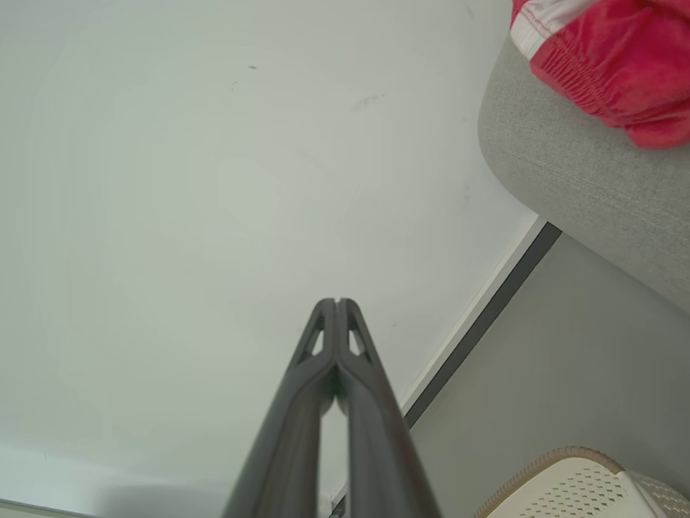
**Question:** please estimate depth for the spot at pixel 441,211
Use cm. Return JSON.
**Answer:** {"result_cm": 61.5}

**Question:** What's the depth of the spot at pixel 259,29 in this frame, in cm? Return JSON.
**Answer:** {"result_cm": 48.4}

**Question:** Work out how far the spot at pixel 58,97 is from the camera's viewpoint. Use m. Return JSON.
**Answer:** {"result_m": 0.496}

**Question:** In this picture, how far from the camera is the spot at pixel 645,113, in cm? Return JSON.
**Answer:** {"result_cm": 17.0}

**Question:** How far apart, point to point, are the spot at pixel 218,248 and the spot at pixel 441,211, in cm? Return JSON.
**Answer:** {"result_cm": 39.3}

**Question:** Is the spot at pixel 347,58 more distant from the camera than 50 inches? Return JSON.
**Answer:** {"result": false}

